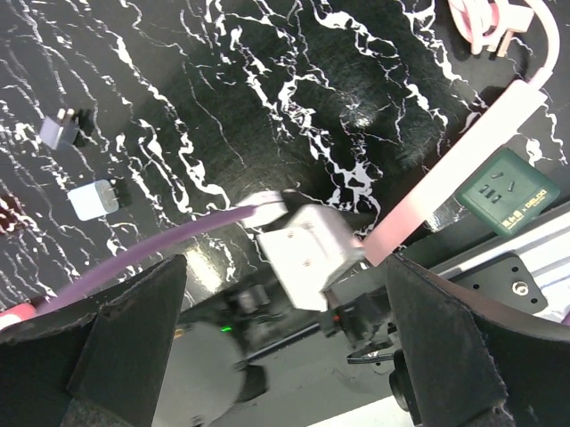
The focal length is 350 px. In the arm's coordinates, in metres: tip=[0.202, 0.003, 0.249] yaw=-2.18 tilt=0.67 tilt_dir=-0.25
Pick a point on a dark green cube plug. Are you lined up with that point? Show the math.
Dark green cube plug: at (508, 193)
Where the gripper would land, going straight down: (310, 227)
Gap right in the picture ≈ 0.138 m
Gap up in the picture ≈ 0.003 m
Picture right, in the arm's axes = (cos(yaw), sin(yaw)) = (cos(-2.18), sin(-2.18)) = (-0.572, -0.820)
Picture up, in the arm's axes = (-sin(yaw), cos(yaw)) = (0.820, -0.572)
Move = gap right · picture right + gap up · picture up = 0.138 · (-0.572, -0.820) + 0.003 · (0.820, -0.572) = (-0.076, -0.115) m
New position = tip + move = (0.202, 0.003) + (-0.076, -0.115) = (0.126, -0.112) m
Distance to move = √((-0.076)² + (-0.115)²) = 0.138 m
Lined up (within 0.02 m)? 0.138 ≥ 0.02, so no
